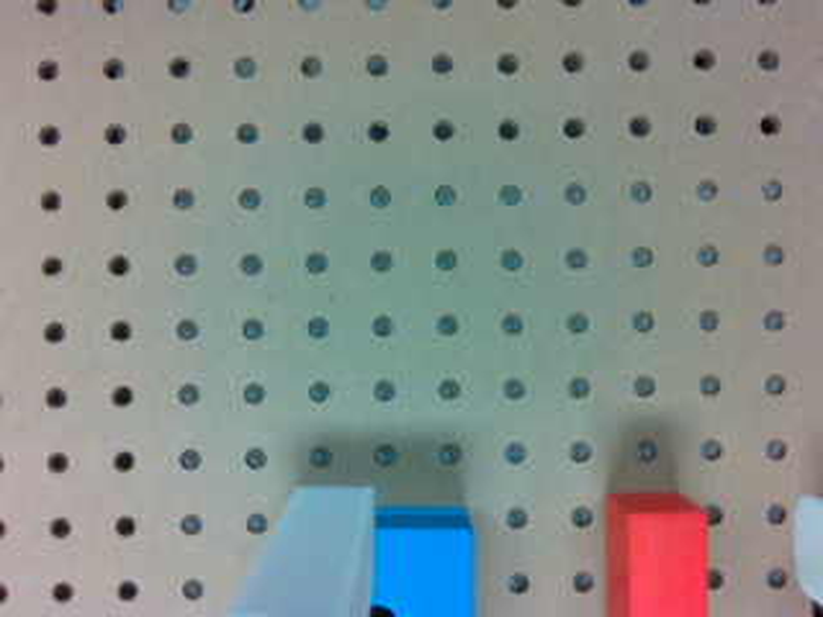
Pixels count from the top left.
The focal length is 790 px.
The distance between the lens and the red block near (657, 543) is 0.27 metres.
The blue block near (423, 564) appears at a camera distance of 0.27 metres.
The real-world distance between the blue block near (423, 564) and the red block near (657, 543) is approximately 0.08 metres.
